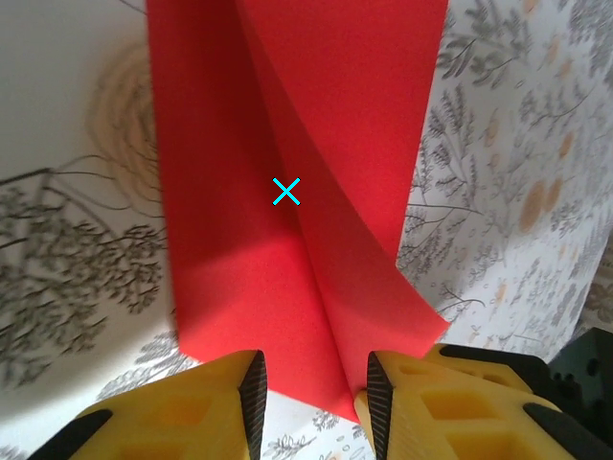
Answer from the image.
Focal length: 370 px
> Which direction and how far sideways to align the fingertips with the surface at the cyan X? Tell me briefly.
0.009 metres left, approximately.
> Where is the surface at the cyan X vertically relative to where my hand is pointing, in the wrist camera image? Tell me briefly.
Jog 0.034 metres up.
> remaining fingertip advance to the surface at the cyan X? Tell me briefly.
The surface at the cyan X is 0.036 metres ahead.
